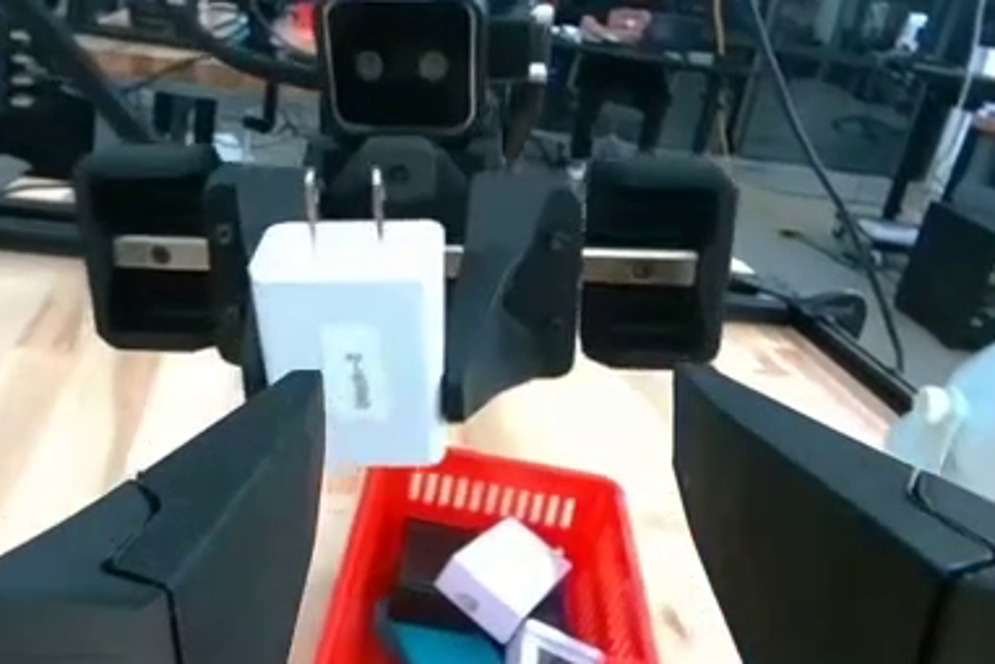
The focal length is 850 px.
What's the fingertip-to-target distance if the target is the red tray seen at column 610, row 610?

25.9 cm

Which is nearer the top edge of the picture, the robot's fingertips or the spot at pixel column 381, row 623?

the robot's fingertips

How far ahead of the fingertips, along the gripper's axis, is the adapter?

5.2 cm

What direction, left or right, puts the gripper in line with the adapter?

left

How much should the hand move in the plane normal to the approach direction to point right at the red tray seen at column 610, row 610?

right by 5.9 cm, then down by 18.8 cm

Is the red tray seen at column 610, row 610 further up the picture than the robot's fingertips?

no

